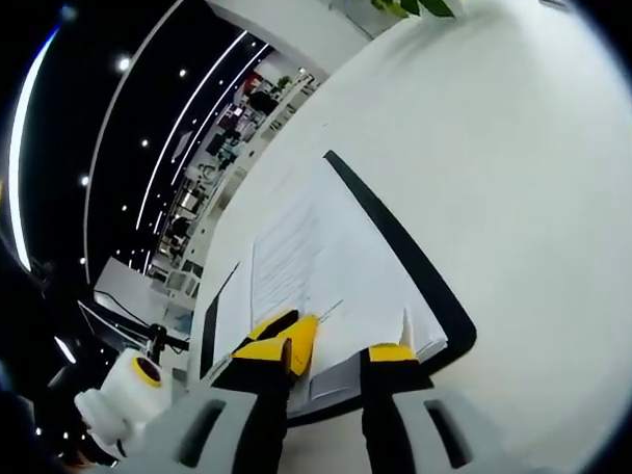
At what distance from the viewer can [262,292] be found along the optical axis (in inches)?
10.17

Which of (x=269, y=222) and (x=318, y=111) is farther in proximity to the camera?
(x=318, y=111)

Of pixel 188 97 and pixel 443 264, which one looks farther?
pixel 188 97

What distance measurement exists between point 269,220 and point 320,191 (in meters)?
0.124

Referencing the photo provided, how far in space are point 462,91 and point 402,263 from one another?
19.9 cm

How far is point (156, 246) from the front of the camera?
4.925 metres

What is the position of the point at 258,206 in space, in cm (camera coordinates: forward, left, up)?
(52.0, 14.1, 7.5)

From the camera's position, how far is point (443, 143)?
0.505 feet

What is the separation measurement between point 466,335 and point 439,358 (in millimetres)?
19

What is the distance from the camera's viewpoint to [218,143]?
476.6 cm

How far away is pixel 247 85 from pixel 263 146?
4644mm

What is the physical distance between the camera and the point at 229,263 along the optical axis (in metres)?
0.504

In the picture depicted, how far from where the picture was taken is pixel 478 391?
0.206 feet

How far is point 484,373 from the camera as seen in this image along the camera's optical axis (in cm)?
6.6

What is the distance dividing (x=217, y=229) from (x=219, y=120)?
442.2 cm

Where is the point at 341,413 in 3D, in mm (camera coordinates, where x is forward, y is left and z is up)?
(113, -17, -119)

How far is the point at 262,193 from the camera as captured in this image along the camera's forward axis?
1.807 feet

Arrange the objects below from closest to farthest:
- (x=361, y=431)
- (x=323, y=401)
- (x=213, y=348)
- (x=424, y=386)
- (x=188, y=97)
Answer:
(x=424, y=386) → (x=361, y=431) → (x=323, y=401) → (x=213, y=348) → (x=188, y=97)

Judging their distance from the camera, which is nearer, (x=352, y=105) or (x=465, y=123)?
(x=465, y=123)

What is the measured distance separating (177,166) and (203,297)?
604.2 centimetres

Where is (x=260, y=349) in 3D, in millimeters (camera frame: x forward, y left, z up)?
(87, 25, -50)

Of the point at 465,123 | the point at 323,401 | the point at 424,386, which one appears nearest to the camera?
the point at 424,386

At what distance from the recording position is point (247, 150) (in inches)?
93.37
